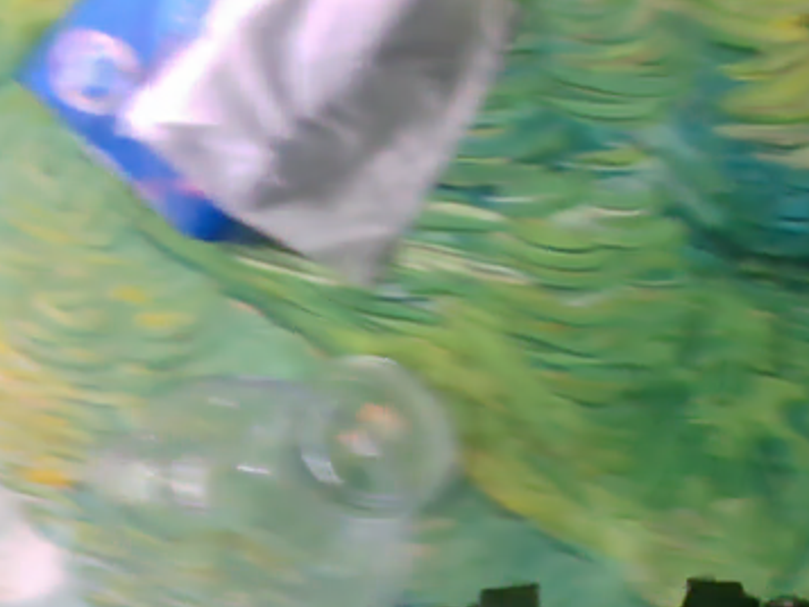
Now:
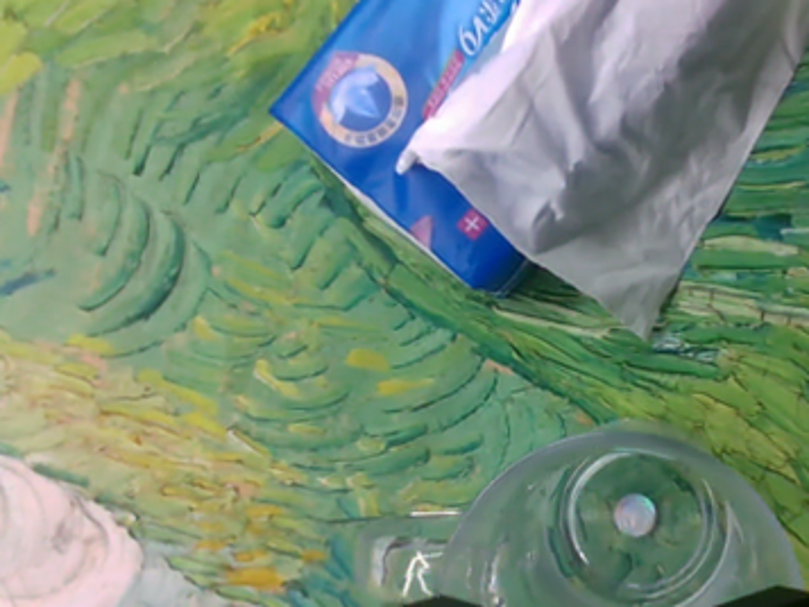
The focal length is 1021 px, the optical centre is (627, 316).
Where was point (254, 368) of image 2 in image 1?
[34, 298]
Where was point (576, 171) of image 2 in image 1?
[278, 143]
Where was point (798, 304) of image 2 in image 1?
[502, 264]
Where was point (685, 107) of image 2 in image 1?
[389, 89]
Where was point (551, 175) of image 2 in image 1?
[253, 147]
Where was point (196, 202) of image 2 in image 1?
out of view
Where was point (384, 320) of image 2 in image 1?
[143, 261]
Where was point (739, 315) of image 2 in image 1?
[452, 271]
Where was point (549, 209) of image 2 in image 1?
[256, 180]
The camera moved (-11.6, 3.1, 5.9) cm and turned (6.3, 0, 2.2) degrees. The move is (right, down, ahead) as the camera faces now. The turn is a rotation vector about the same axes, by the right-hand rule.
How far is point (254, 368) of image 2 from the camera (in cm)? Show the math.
In image 1: (34, 298)
Lens distortion: small
Without the rotation = (34, 298) rotated by (-6.3, 0, -2.2) degrees = (33, 433)
Disparity in x = 33 - 254 = -221 px
Pixels from centre = 33 - 627 = -594 px
Depth = (focal length × move right - pixels from centre × move ahead) / disparity = (1021 × (-11.6) - (-594) × 5.9) / (-221) = (-11843.6 - (-3504.6)) / (-221) = -8339 / (-221) = 37.7 cm
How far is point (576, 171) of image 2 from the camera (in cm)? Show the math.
In image 1: (278, 143)
Lens distortion: small
Without the rotation = (278, 143) rotated by (-6.3, 0, -2.2) degrees = (278, 270)
Disparity in x = 278 - 576 = -298 px
Pixels from centre = 278 - 627 = -349 px
Depth = (focal length × move right - pixels from centre × move ahead) / disparity = (1021 × (-11.6) - (-349) × 5.9) / (-298) = (-11843.6 - (-2059.1)) / (-298) = -9784.5 / (-298) = 32.8 cm
